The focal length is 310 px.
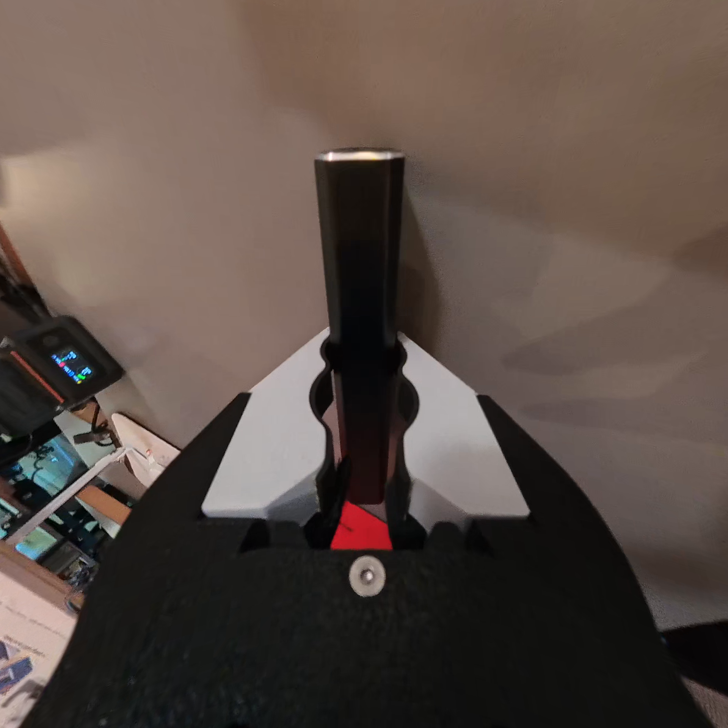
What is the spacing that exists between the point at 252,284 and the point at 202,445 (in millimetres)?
126

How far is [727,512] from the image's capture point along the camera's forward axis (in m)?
0.14

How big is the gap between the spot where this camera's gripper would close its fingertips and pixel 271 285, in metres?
0.07

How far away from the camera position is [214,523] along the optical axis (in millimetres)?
61

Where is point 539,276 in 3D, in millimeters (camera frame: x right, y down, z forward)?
(69, -34, 120)

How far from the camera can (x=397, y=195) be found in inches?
3.47

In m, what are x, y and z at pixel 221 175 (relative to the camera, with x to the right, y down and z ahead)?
(-0.070, -0.092, 0.149)

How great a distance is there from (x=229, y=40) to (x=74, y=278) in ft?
0.79

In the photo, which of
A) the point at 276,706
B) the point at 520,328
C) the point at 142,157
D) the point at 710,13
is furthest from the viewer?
the point at 142,157

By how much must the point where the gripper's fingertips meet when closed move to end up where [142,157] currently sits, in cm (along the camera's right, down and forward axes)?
(-11.7, -9.3, 0.9)

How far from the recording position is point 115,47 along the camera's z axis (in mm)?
134

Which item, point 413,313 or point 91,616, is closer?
point 91,616

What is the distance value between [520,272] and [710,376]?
0.08 meters

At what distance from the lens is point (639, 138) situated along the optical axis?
9.0cm

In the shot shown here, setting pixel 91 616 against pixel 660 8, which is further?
pixel 660 8

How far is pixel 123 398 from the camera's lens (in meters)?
0.36

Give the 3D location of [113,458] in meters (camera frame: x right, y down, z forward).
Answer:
(-0.340, 0.129, 0.415)

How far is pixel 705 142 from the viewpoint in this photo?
0.280 ft

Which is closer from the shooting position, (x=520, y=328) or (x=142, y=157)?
(x=520, y=328)

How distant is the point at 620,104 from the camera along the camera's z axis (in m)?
0.09

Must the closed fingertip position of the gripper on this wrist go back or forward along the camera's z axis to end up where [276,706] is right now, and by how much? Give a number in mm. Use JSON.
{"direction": "back", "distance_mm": 114}

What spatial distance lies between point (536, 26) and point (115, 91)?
180mm

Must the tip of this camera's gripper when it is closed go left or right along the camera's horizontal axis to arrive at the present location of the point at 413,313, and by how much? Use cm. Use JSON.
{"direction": "right", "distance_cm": 2.4}

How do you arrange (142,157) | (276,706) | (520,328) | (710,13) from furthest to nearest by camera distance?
(142,157) > (520,328) > (710,13) > (276,706)

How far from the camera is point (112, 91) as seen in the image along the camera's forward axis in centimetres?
14.6

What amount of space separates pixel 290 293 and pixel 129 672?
6.15 inches

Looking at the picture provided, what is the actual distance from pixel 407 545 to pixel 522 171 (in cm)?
23.7
